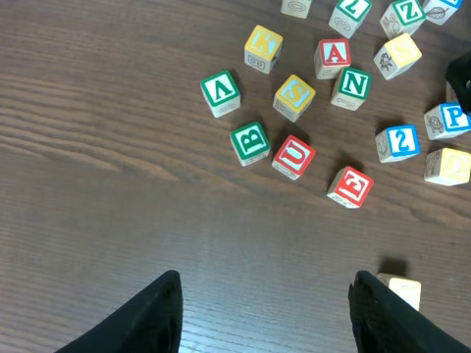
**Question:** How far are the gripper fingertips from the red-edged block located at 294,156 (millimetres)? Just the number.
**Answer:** 215

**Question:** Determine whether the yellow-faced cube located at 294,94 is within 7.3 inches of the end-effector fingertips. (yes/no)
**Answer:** No

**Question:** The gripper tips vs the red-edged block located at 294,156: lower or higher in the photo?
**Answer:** Lower

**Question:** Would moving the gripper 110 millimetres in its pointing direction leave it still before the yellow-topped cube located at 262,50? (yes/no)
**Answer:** Yes

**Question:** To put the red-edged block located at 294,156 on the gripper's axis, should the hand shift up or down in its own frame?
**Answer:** down

